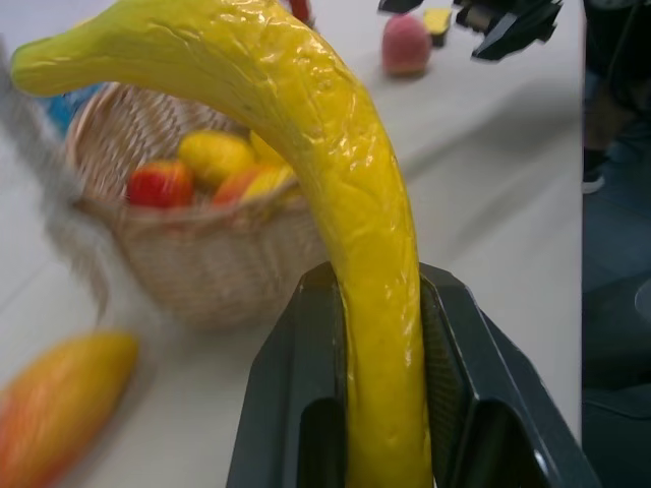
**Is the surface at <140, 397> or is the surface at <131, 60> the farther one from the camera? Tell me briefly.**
That would be the surface at <140, 397>.

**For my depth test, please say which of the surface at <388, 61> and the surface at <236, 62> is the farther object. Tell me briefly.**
That's the surface at <388, 61>.

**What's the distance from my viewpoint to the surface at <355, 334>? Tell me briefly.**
Maybe 7.0 cm.

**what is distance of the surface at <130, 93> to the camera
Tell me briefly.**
I'd say 29.5 cm.

